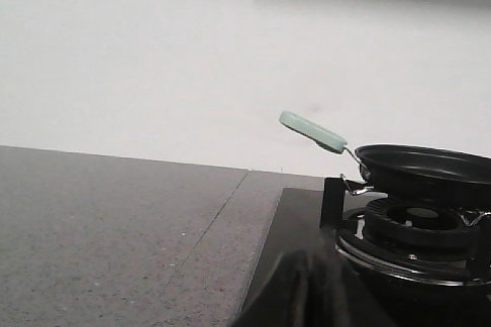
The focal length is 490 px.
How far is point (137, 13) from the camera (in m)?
0.698
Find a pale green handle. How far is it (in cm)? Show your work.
Position in the image: (330, 141)
Opposite edges: (281, 113), (344, 149)
Size in pixels = √((344 - 281)² + (149 - 113)²) = 73 px
Real size ≈ 6.1 cm
Distance = focal length · real size / size in pixels = 490 · 6.1 / 73 = 40.9 cm
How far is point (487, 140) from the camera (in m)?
0.743
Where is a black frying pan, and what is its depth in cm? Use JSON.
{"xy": [481, 190], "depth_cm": 39.4}
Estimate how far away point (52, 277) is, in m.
0.369
